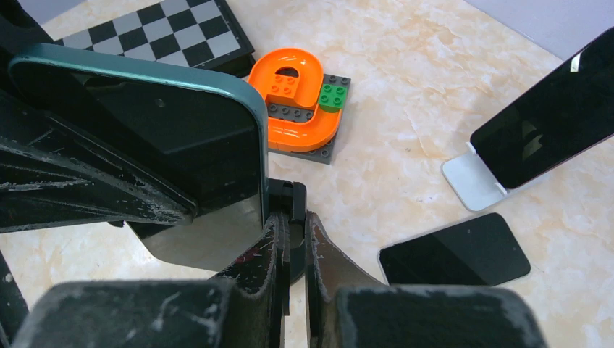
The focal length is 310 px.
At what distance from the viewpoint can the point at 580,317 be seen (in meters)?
0.309

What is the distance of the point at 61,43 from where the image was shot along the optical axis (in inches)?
16.92

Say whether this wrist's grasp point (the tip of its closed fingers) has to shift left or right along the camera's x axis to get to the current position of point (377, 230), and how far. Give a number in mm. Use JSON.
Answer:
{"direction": "right", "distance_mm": 83}

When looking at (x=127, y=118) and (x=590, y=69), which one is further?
(x=590, y=69)

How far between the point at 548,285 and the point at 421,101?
25.3 cm

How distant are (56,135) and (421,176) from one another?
1.156 ft

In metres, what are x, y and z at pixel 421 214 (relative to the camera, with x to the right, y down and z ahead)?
(0.130, 0.043, 0.356)

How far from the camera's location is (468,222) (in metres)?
0.341

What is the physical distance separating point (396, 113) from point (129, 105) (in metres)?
0.369

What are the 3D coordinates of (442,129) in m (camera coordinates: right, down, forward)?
(0.173, -0.060, 0.398)

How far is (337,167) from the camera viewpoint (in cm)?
38.3

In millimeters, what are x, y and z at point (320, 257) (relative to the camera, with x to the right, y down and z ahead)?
(4, 23, 90)

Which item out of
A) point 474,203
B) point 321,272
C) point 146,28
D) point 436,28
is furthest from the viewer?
point 436,28

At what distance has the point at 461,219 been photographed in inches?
13.88

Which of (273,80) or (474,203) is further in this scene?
(273,80)

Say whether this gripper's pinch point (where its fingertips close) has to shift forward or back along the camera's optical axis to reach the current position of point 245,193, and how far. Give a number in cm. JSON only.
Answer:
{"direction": "back", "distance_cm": 3.1}

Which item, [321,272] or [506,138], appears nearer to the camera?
[321,272]

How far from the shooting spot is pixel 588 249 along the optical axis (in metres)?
0.334

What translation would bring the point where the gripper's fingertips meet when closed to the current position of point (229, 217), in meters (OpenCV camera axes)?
(-0.030, -0.003, -0.013)

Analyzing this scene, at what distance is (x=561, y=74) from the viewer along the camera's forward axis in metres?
0.267

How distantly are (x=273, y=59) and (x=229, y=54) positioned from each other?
0.191 ft

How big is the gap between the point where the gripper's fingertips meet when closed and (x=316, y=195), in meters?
0.221

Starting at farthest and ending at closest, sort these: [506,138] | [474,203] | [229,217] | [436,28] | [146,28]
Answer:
1. [436,28]
2. [146,28]
3. [474,203]
4. [506,138]
5. [229,217]

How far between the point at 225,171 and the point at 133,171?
31 mm

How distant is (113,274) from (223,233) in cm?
27.1

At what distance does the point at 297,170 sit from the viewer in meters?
0.383

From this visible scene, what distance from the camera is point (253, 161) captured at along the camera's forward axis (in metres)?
0.101
